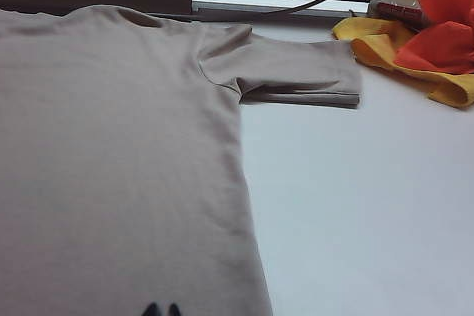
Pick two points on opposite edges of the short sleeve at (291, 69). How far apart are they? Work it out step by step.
Real size ≈ 20.0 cm
Endpoints: (199, 54), (360, 81)
Apparent size = √((360 − 199)² + (81 − 54)²) = 163 px
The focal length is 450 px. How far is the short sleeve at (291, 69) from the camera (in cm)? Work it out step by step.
Depth = focal length × real size ÷ apparent size = 450 × 20.0 ÷ 163 = 55.2 cm
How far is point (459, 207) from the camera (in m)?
0.368
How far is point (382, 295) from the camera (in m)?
0.284
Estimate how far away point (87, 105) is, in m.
0.447
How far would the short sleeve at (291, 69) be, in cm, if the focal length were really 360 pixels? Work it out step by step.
Depth = focal length × real size ÷ apparent size = 360 × 20.0 ÷ 163 = 44.2 cm
